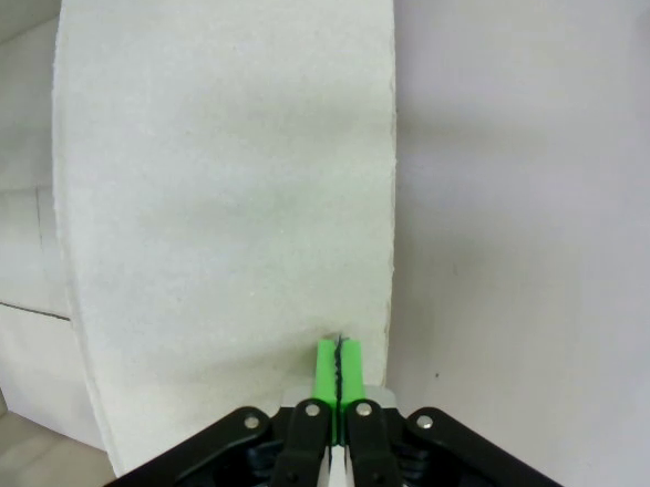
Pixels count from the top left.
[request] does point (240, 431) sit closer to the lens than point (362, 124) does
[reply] yes
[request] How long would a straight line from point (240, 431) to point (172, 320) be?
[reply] ~6.0 cm
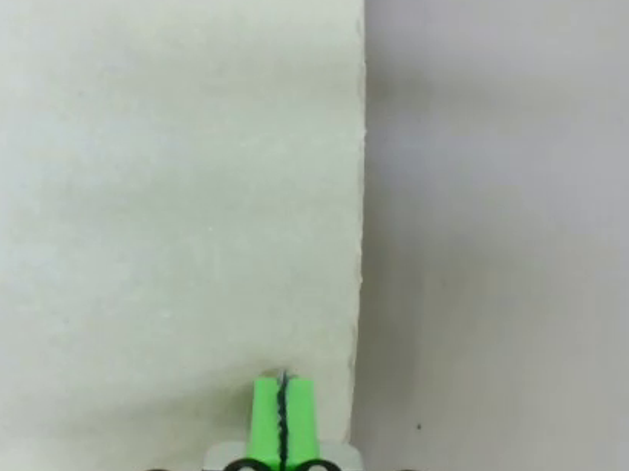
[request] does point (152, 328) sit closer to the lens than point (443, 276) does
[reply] yes
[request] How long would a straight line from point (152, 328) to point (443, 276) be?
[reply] ~11.5 cm
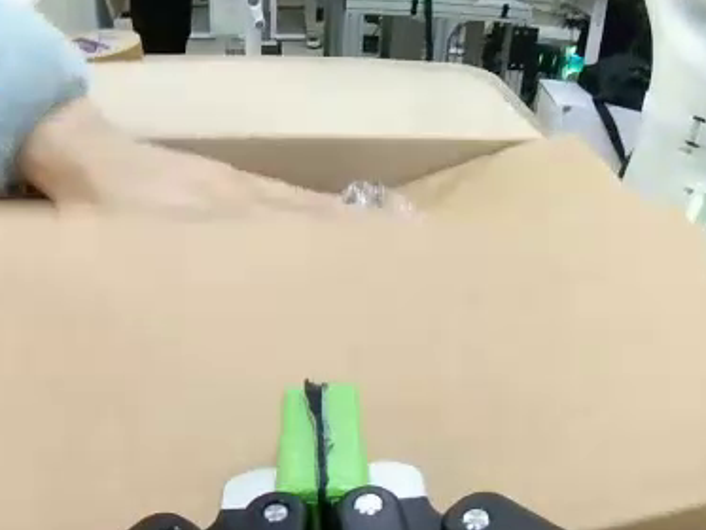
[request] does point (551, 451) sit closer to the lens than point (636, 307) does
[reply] yes
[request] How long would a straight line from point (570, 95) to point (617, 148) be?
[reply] ~22.3 cm
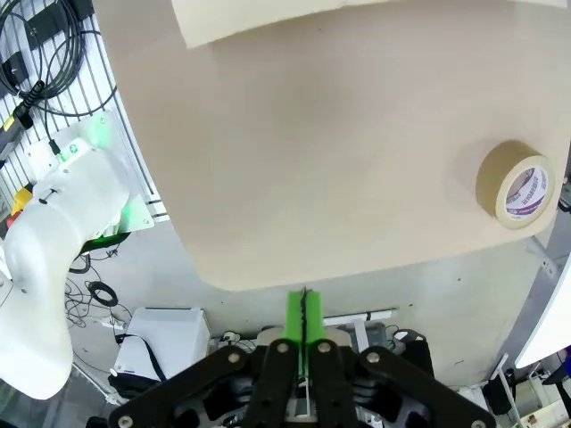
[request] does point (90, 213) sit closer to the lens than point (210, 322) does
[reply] yes
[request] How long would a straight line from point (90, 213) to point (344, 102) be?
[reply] ~39.7 cm
